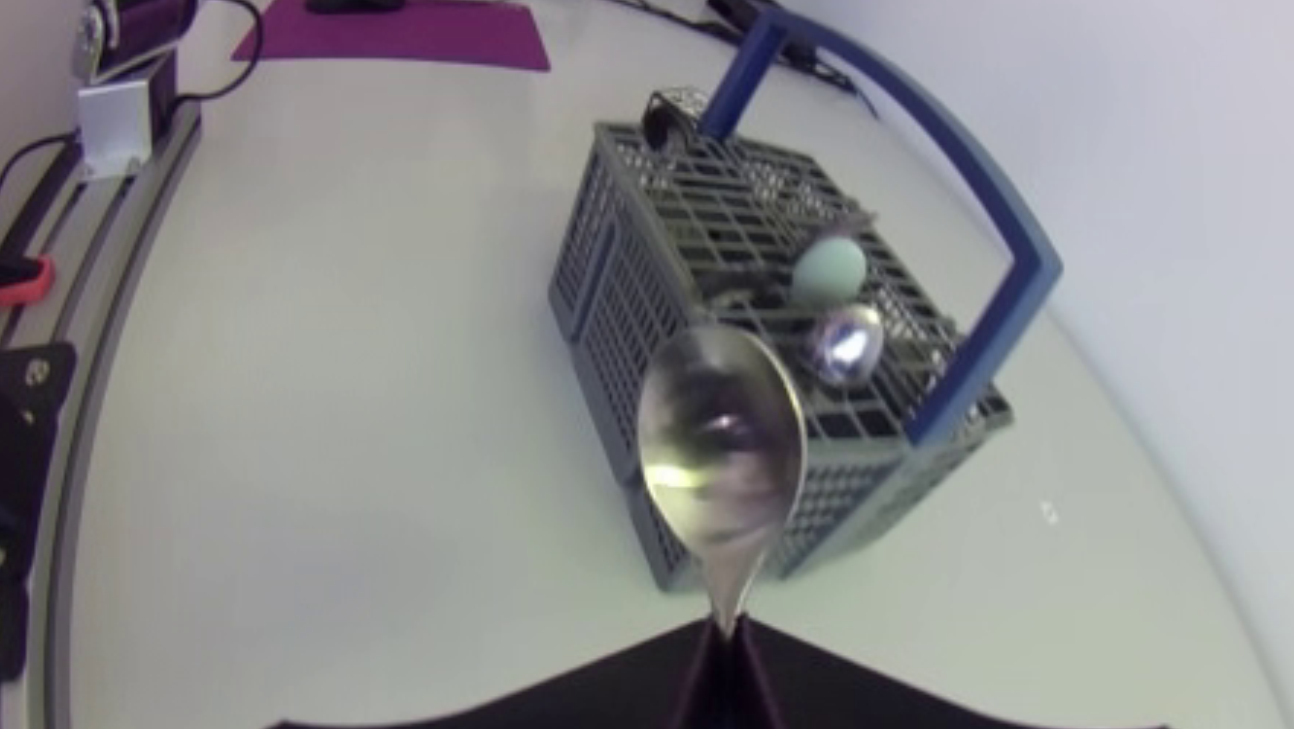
The metal spoon located at (x=718, y=403) and the basket located at (x=698, y=211): which of them is farther from the lens? Tell me briefly.
Answer:
The basket is the farther one.
need width of the metal spoon located at (x=718, y=403)
Give it in centimetres. Tell me briefly.
Answer:
Looks like 3 cm.
How long is the metal spoon located at (x=718, y=403), measured along its longest visible side, in centimetres? Tell me briefly.
Answer:
Maybe 4 cm.
